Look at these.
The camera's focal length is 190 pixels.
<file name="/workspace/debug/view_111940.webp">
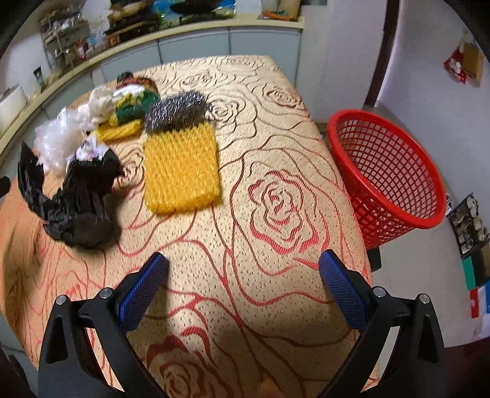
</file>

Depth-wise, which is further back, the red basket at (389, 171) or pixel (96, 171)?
The red basket at (389, 171).
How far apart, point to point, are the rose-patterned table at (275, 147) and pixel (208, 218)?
93 mm.
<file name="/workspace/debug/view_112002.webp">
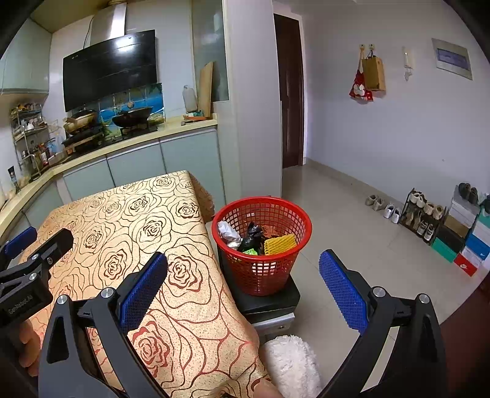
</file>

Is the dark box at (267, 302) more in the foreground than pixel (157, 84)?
Yes.
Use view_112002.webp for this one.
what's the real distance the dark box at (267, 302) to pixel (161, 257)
392 mm.
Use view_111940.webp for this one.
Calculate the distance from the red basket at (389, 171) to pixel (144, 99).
412 mm.
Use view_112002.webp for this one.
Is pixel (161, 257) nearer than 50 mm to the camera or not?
No.
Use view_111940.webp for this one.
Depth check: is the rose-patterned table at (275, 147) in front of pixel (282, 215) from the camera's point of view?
No.
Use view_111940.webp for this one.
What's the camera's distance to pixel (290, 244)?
119 mm.
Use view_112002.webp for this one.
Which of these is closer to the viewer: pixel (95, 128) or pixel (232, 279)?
Pixel (232, 279).
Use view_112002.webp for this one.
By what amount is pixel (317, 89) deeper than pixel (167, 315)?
1621 mm.
